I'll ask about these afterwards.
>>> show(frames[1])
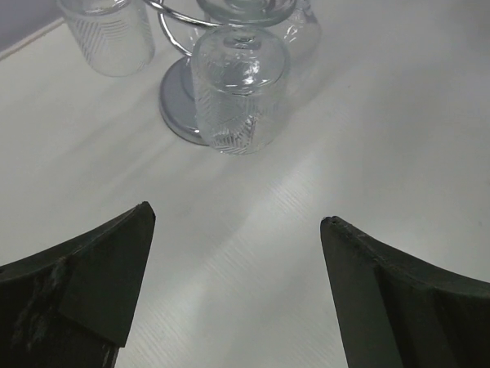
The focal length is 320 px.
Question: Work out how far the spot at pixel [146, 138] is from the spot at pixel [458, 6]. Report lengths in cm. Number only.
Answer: 56.5

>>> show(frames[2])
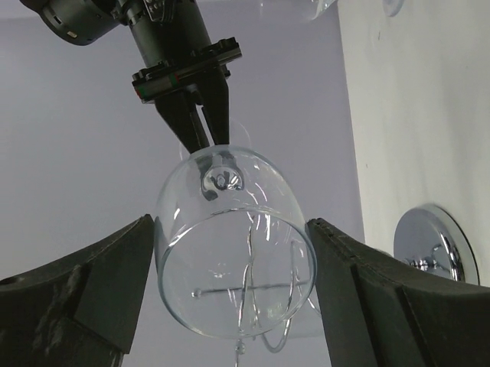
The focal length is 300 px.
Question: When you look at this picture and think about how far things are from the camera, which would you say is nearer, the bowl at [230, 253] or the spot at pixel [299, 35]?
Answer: bowl at [230, 253]

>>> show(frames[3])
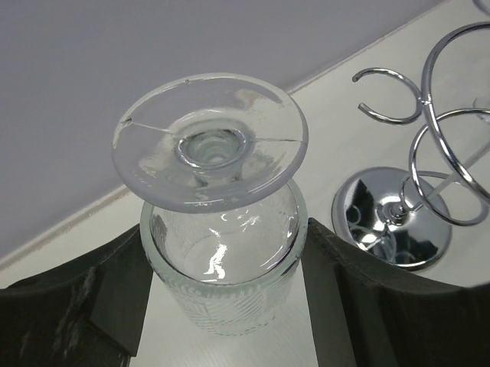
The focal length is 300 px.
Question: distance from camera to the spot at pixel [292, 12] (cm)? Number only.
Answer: 38.5

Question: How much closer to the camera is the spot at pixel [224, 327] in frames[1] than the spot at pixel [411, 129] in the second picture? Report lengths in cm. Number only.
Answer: 5.9

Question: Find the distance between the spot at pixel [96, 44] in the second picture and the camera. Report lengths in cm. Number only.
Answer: 65.6

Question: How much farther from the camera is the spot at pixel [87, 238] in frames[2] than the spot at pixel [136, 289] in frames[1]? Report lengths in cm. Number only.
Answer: 49.1

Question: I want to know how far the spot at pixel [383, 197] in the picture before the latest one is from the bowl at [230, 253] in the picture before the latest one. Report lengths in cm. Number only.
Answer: 45.4

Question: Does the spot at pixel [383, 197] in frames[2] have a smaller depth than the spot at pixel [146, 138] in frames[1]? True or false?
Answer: false

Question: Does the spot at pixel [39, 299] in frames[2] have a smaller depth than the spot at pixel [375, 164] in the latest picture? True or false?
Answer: true

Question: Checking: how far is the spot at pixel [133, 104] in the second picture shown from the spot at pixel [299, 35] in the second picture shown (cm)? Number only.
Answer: 40.8

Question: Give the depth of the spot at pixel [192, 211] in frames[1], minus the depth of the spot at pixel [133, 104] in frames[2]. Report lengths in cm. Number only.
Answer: -25.3

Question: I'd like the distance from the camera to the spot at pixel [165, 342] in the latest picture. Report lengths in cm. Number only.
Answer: 33.2

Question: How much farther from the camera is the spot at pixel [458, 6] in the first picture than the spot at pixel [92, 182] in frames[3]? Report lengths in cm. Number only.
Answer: 15.1

